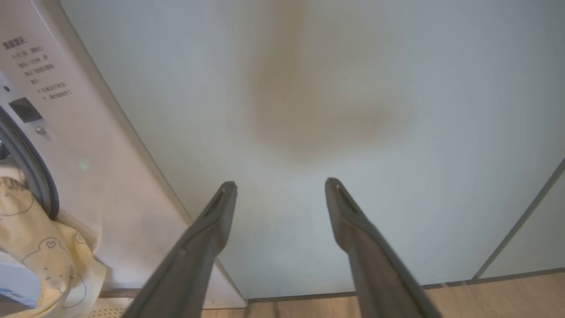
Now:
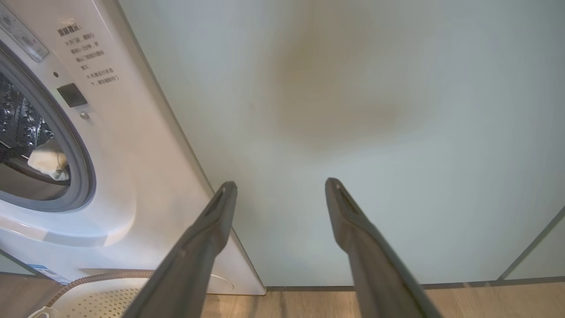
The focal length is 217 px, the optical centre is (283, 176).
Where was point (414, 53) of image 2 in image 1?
[376, 65]
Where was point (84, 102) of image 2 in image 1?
[39, 117]
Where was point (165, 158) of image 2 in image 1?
[128, 174]
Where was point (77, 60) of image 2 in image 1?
[26, 74]
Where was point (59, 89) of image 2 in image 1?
[11, 104]
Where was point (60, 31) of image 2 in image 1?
[5, 44]
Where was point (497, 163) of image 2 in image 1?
[464, 169]
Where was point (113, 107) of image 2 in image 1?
[68, 122]
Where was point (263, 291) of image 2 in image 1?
[244, 304]
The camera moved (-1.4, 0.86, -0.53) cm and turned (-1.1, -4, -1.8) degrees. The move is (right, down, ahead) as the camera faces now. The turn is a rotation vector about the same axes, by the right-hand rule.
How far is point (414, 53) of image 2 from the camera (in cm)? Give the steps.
Same point in image 1: (376, 65)
Lens distortion: small
Without the rotation = (376, 65) rotated by (1.1, 4, 1.8) degrees = (399, 59)
Parallax in x = 399 - 414 = -15 px
Pixels from centre = 399 - 283 = 116 px
Depth = (focal length × move right - pixels from centre × move ahead) / parallax = (217 × (-1.4) - 116 × (-0.53)) / (-15) = (-303.8 - (-61.48)) / (-15) = -242.32 / (-15) = 16.2 cm
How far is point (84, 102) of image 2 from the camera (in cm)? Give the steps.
Same point in image 1: (39, 117)
Lens distortion: too large to triangulate
Depth by eye ≈ 21.9 cm
